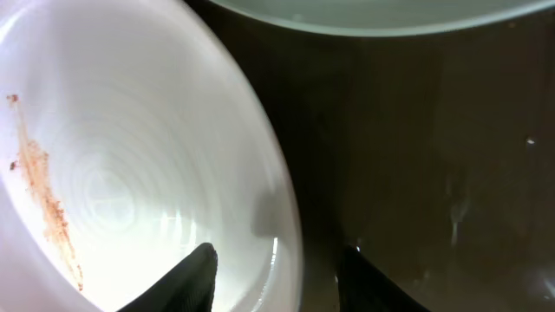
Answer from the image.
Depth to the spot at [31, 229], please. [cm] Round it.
16
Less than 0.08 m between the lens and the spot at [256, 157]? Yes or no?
No.
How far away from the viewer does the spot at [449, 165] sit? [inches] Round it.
3
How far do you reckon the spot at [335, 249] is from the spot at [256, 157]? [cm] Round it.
4
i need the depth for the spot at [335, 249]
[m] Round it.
0.10
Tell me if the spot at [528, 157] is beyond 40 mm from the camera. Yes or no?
Yes.
